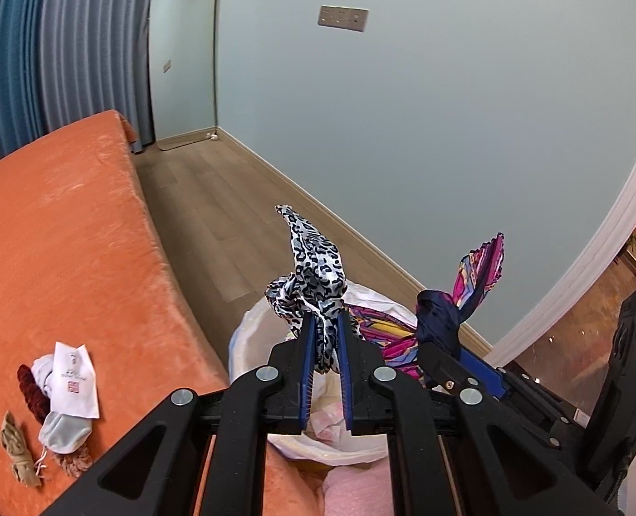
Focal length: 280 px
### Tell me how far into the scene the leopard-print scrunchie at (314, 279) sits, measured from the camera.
Approximately 13.4 cm

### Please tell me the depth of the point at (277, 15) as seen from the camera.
Approximately 97.2 cm

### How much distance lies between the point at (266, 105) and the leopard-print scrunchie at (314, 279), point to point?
Approximately 148.6 cm

